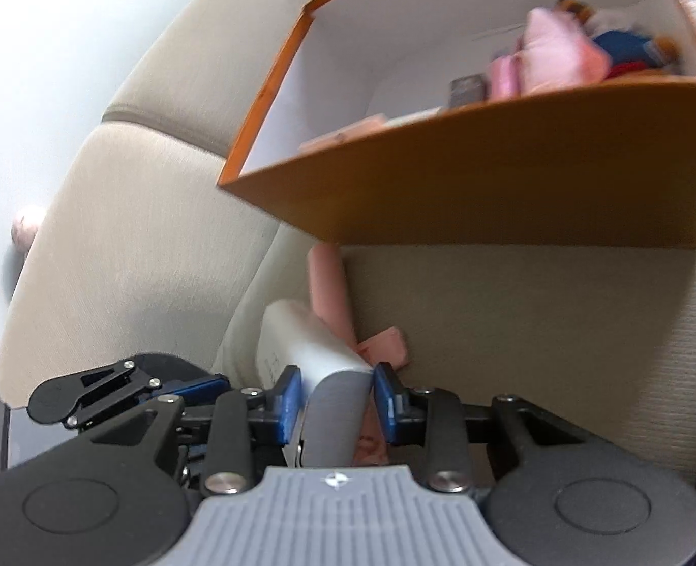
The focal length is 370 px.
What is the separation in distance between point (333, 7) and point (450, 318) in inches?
12.44

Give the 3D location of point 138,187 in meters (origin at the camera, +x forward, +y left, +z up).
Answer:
(0.431, 0.267, 0.124)

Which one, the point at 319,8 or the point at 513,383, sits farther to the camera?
the point at 319,8

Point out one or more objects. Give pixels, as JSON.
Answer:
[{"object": "grey glasses case", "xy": [312, 347]}]

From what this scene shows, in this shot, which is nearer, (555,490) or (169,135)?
(555,490)

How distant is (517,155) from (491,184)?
0.101ft

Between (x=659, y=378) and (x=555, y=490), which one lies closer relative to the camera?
(x=555, y=490)

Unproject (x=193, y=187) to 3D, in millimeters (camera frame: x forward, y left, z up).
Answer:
(460, 198, 124)

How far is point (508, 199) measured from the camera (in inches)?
7.36

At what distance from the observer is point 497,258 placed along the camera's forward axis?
25.3cm

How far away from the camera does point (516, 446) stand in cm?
6.9

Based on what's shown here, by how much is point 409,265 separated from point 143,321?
32.2 cm

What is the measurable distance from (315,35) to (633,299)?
370 millimetres

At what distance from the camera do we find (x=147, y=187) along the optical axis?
1.429 ft

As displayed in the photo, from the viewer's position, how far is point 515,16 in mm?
229

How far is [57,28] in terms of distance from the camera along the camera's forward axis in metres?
0.48

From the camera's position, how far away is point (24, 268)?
376mm

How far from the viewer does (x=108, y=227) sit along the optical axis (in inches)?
16.23
